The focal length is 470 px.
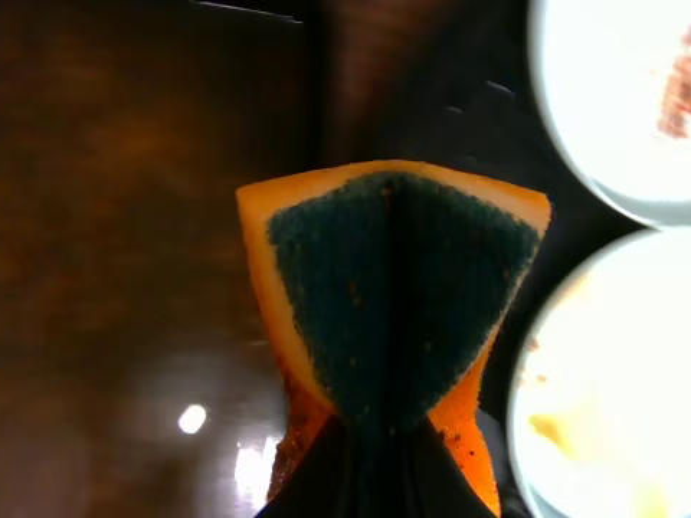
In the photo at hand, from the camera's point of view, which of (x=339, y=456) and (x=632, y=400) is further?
(x=632, y=400)

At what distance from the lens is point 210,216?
0.689ft

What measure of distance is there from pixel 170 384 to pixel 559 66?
232mm

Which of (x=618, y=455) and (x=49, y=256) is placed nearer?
(x=49, y=256)

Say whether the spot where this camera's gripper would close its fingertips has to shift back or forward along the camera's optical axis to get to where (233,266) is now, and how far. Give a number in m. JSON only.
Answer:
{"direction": "forward", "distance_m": 0.118}

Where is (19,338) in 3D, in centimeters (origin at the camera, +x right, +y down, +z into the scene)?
(-13.7, 3.4, 20.4)

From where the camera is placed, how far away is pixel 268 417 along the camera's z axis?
0.22 m

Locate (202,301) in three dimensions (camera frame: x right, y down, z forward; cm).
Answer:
(-6.4, 1.9, 21.3)

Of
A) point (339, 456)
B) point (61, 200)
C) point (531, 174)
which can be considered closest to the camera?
point (339, 456)

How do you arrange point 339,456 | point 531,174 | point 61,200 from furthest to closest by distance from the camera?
point 531,174 → point 61,200 → point 339,456

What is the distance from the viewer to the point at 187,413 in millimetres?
217

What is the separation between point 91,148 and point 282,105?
0.268 feet

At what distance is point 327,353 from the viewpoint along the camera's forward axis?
0.07 m

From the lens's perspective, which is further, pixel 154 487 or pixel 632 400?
pixel 632 400

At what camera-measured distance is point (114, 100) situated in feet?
0.66

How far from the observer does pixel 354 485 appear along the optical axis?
0.07 metres

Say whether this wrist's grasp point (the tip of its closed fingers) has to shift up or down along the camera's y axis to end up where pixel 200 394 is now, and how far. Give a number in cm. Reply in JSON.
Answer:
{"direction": "down", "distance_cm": 2.8}

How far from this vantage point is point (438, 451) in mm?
69

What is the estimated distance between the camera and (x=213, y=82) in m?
0.20

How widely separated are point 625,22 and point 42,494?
0.34 meters

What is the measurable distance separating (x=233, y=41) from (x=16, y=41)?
0.08 m

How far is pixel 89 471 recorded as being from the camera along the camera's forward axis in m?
0.21

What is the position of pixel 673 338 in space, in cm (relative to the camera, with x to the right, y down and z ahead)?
(18.1, 4.4, 24.5)

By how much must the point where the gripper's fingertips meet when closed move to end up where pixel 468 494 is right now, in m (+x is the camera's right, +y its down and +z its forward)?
(0.010, -0.004, -0.038)

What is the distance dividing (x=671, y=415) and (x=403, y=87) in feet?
0.76

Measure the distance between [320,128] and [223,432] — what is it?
14.6cm

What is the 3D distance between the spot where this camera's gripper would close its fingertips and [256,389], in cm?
13.6
